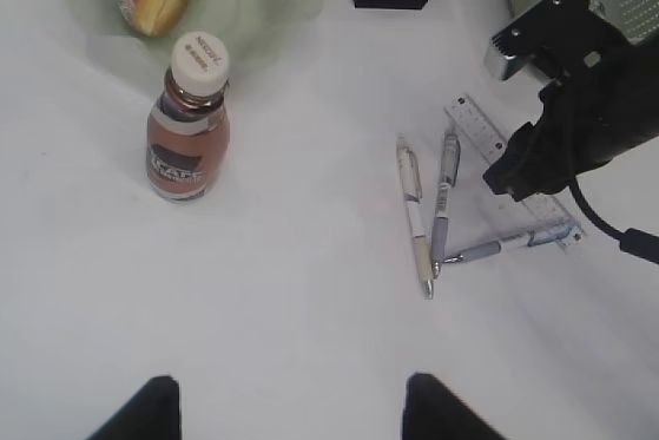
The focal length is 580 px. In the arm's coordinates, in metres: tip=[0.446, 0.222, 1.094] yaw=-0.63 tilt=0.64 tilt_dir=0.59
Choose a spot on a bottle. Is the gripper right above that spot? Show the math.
Bottle: pixel (189, 124)
Spot straight below the gripper: (178, 404)
Offset right in the image ~ -0.009 m
Offset up in the image ~ 0.169 m
Image right, in the arm's axes = (cos(yaw), sin(yaw)) = (cos(-0.63), sin(-0.63)) = (0.808, -0.589)
Image up, in the arm's axes = (-sin(yaw), cos(yaw)) = (0.589, 0.808)
Move = offset right * image right + offset up * image up = -0.009 * (0.808, -0.589) + 0.169 * (0.589, 0.808) = (0.092, 0.142) m
Target = tip + move = (0.446, 0.222) + (0.092, 0.142) = (0.538, 0.364) m
Length of the move = sqrt(0.092**2 + 0.142**2) = 0.169 m
Lined up (within 0.02 m)? 0.169 >= 0.02, so no
